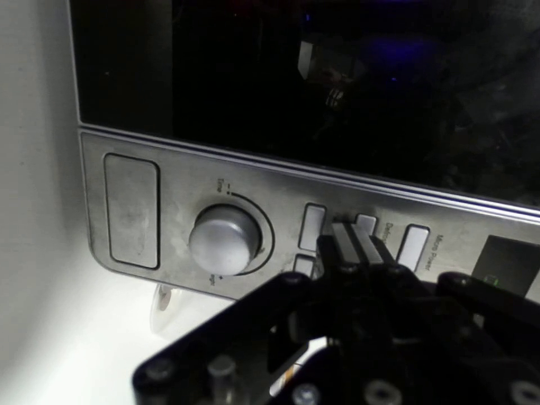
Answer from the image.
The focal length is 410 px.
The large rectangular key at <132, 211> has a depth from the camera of 210 millimeters.
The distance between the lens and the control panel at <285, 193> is 182 millimeters.
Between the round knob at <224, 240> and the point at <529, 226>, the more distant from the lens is the round knob at <224, 240>.
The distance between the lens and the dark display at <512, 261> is 166 millimeters.
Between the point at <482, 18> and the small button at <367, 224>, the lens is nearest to the point at <482, 18>.
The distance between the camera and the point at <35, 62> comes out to 189 millimeters.
